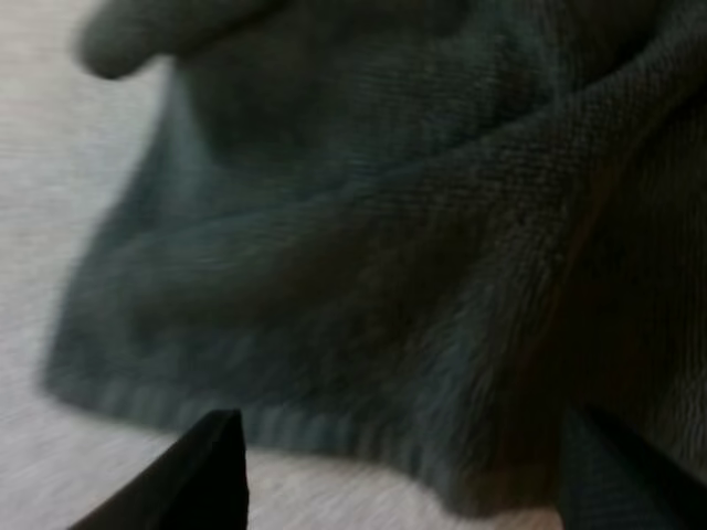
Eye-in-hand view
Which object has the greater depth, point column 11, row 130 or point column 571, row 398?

point column 11, row 130

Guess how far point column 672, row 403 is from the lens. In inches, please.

7.3 in

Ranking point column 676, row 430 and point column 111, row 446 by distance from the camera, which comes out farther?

point column 111, row 446

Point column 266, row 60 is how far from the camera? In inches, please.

9.0 in

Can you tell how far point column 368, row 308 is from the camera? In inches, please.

7.8 in

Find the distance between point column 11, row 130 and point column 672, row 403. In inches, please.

10.6 in

